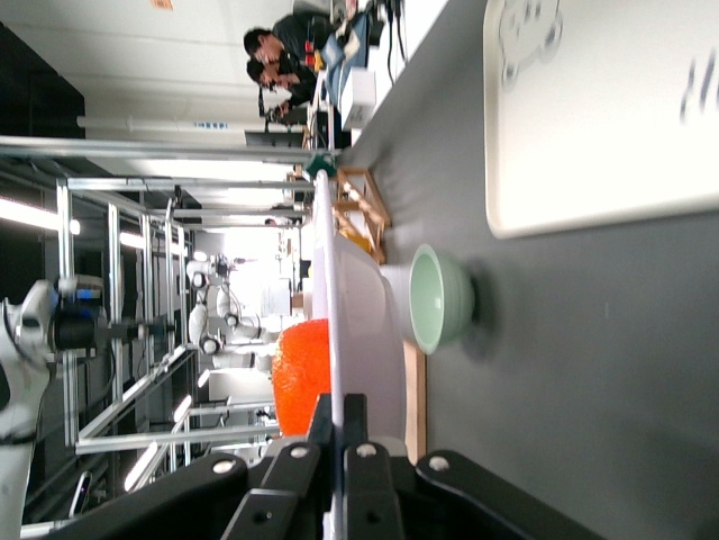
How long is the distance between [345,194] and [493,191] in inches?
26.33

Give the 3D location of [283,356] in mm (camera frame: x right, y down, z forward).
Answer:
(-39, 41, 212)

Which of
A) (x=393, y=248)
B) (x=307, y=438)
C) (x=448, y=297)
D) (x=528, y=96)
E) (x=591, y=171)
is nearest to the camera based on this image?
(x=307, y=438)

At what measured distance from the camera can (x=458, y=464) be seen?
110 millimetres

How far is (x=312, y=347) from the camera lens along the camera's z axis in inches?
8.22

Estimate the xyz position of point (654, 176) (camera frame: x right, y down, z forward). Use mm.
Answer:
(187, -61, 276)

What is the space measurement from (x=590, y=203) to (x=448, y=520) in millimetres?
299

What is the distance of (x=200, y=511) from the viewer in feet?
0.332

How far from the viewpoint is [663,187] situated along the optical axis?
10.61 inches

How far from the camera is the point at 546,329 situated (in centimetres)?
39.9

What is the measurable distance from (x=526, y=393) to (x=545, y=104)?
0.276 meters

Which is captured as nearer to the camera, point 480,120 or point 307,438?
point 307,438

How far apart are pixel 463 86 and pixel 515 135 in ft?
0.547

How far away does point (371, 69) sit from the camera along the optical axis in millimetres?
1125

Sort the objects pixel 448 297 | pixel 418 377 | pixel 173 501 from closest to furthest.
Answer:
pixel 173 501 → pixel 448 297 → pixel 418 377

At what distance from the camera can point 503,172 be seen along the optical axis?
46.5 cm

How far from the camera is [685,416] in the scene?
0.858 ft

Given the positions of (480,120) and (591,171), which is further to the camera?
(480,120)

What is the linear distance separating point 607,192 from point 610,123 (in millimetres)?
50

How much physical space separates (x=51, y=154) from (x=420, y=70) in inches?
46.08

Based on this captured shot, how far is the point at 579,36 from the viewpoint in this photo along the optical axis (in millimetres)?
344

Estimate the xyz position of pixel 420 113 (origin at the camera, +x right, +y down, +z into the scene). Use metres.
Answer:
(0.099, -0.269, 0.737)

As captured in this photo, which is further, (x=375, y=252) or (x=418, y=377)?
(x=375, y=252)
